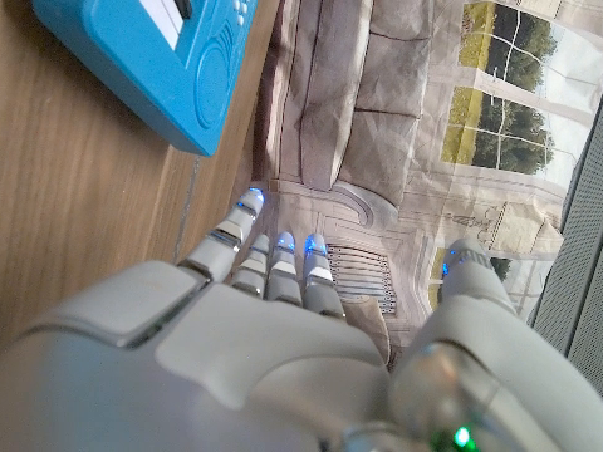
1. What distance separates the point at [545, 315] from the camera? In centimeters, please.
~124.7 cm
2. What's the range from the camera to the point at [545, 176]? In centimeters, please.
~61.5 cm
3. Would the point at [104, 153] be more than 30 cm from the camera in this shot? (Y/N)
N
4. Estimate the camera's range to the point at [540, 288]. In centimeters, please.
~67.0 cm
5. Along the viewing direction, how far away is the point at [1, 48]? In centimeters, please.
~12.7 cm
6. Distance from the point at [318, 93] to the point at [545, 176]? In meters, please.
~0.547 m
